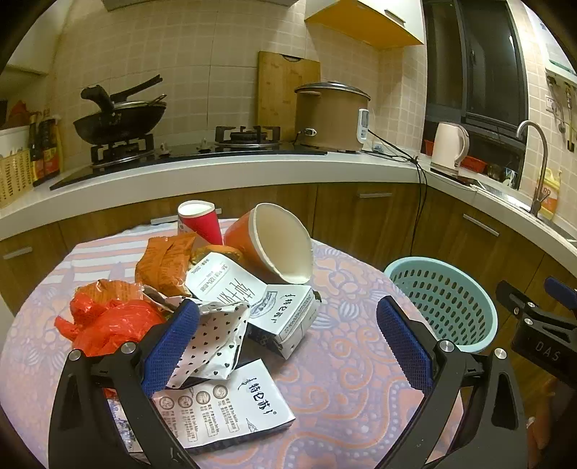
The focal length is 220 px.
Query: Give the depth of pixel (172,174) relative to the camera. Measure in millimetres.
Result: 337mm
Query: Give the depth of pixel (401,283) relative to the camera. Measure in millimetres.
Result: 452mm
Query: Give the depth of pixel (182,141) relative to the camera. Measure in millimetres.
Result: 790mm
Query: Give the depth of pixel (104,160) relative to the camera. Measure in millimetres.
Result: 442mm
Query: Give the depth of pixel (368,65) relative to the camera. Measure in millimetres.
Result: 939mm
